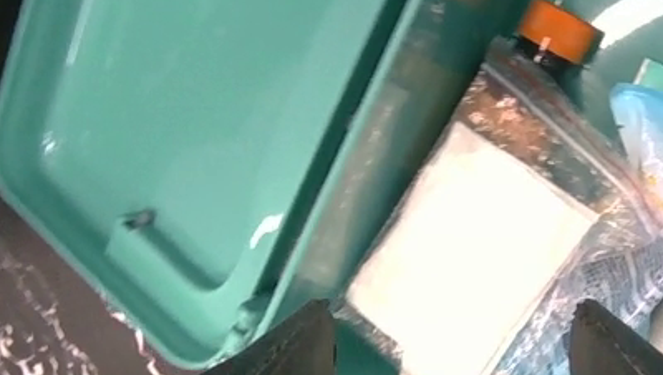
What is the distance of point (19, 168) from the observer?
34.3 centimetres

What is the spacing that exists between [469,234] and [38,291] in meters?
0.30

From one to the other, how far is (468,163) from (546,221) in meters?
0.04

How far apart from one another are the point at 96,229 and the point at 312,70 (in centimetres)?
13.5

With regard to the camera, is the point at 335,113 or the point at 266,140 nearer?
the point at 335,113

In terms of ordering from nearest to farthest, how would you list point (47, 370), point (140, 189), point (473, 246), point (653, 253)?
point (653, 253) → point (473, 246) → point (140, 189) → point (47, 370)

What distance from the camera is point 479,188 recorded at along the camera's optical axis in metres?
0.26

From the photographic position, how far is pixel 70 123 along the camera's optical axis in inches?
13.33

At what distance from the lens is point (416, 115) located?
0.26 meters

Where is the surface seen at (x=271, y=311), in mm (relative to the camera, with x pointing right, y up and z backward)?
(-19, -40, -240)

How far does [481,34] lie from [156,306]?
0.544 feet

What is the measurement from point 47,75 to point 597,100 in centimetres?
23.6

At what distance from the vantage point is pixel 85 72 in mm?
330

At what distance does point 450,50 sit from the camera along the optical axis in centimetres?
25.2

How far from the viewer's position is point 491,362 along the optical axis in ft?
0.88

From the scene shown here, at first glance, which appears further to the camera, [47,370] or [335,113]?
[47,370]

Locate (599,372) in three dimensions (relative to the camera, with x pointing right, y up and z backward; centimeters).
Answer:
(4.3, -3.0, -10.9)

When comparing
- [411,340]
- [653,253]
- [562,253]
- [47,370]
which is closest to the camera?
[653,253]

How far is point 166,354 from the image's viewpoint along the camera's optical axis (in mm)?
277

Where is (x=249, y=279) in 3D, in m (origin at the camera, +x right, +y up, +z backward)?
(-0.027, -0.032, -0.255)

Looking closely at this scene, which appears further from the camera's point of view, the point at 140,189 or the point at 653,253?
the point at 140,189

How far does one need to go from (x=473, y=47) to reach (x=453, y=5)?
1.86 inches

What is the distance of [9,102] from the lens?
1.094 ft
